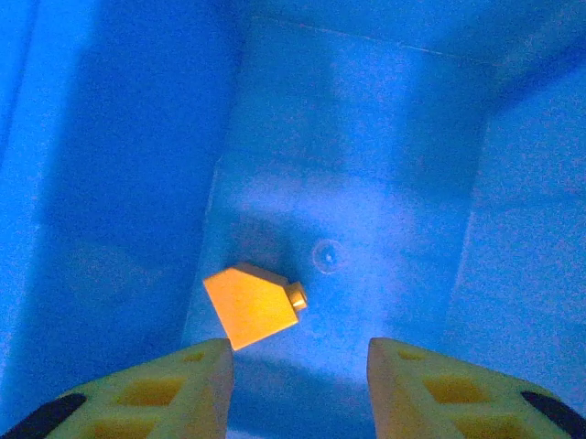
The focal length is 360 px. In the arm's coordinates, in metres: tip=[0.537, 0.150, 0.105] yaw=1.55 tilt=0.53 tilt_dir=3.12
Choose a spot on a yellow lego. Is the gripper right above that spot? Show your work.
Yellow lego: pixel (257, 304)
Going straight down, the gripper lands at: (299, 317)
Offset right in the image ≈ -0.016 m
Offset up in the image ≈ 0.006 m
Image right, in the arm's axes = (cos(yaw), sin(yaw)) = (cos(1.55), sin(1.55)) = (0.021, 1.000)
Image up, in the arm's axes = (-sin(yaw), cos(yaw)) = (-1.000, 0.021)
Move = offset right × image right + offset up × image up = -0.016 × (0.021, 1.000) + 0.006 × (-1.000, 0.021) = (-0.006, -0.016) m
New position = tip + move = (0.537, 0.150) + (-0.006, -0.016) = (0.531, 0.134) m
Distance to move = √((-0.006)² + (-0.016)²) = 0.017 m
Lined up (within 0.02 m)? 0.017 < 0.02, so yes
